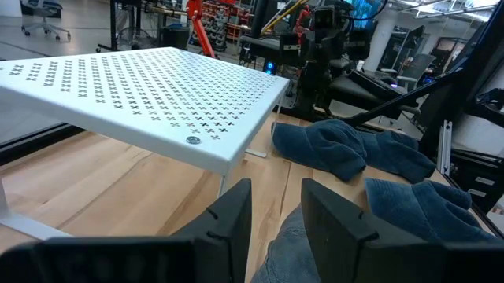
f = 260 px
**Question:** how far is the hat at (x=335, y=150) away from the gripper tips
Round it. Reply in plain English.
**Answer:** The straight-line distance between the gripper tips and the hat at (x=335, y=150) is 0.36 m.

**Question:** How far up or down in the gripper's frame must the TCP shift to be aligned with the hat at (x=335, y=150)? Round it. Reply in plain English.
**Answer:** The gripper's vertical error to the hat at (x=335, y=150), expressed in its own frame, is 0.11 m down.

